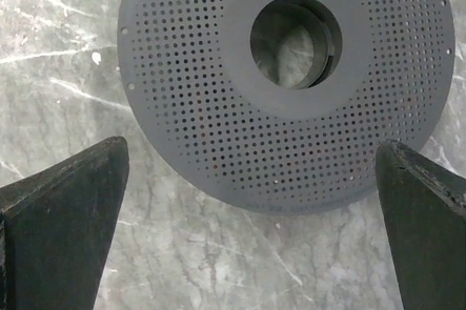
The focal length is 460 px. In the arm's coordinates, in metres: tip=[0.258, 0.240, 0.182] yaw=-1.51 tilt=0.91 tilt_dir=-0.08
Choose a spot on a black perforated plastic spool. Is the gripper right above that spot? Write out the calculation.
Black perforated plastic spool: at (271, 145)
Spot straight below the gripper: (224, 133)
Gap right in the picture ≈ 0.027 m
Gap up in the picture ≈ -0.008 m
Picture right, in the arm's axes = (cos(yaw), sin(yaw)) = (cos(-1.51), sin(-1.51)) = (0.061, -0.998)
Picture up, in the arm's axes = (-sin(yaw), cos(yaw)) = (0.998, 0.061)
Move = gap right · picture right + gap up · picture up = 0.027 · (0.061, -0.998) + (-0.008) · (0.998, 0.061) = (-0.006, -0.027) m
Target = tip + move = (0.258, 0.240) + (-0.006, -0.027) = (0.252, 0.213) m
Length of the move = √((-0.006)² + (-0.027)²) = 0.028 m
Lined up (within 0.02 m)? 0.028 ≥ 0.02, so no
